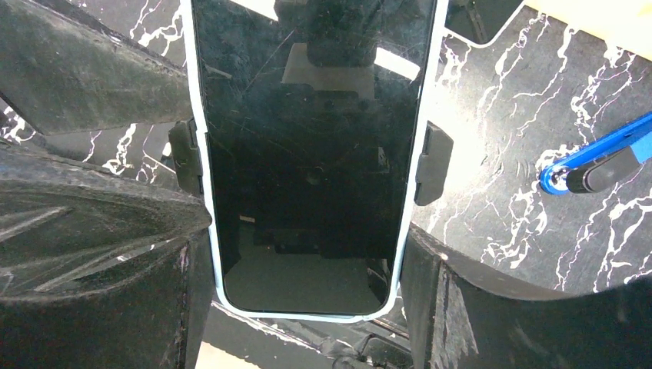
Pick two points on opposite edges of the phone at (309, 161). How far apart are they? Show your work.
Real size ≈ 7.2 cm
Endpoints: (201, 161), (417, 161)
Size in pixels = 417 - 201 = 216 px
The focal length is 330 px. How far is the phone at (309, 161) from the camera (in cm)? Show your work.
Distance from the camera = focal length × real size / size in pixels = 330 × 7.2 / 216 = 11.0 cm
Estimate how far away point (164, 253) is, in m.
0.10
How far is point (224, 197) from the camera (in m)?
0.12
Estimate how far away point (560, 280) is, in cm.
40.5
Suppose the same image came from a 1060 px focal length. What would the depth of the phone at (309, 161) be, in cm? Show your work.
Distance from the camera = focal length × real size / size in pixels = 1060 × 7.2 / 216 = 35.3 cm
